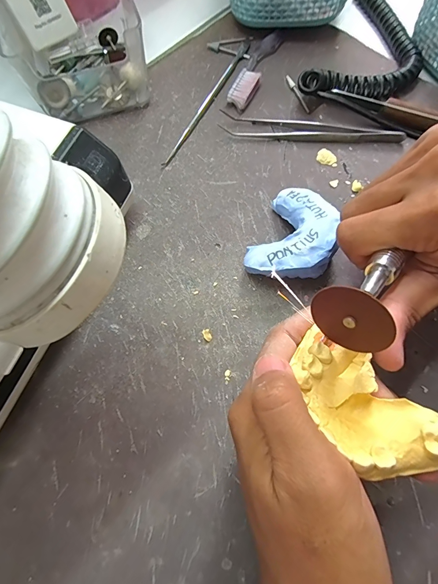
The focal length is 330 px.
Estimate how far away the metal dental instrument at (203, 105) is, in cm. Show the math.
Edge pixels: (249, 39), (167, 166)
Real size across the view: about 12.9 cm
Apparent size = sqrt((249 - 167)^2 + (166 - 39)^2) = 151 px
Depth = focal length * real size / apparent size = 330 * 12.9 / 151 = 28.2 cm
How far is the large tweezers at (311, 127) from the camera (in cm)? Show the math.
Edge pixels: (221, 113), (405, 136)
Real size across the view: about 14.9 cm
Apparent size = sqrt((405 - 221)^2 + (136 - 113)^2) = 185 px
Depth = focal length * real size / apparent size = 330 * 14.9 / 185 = 26.6 cm
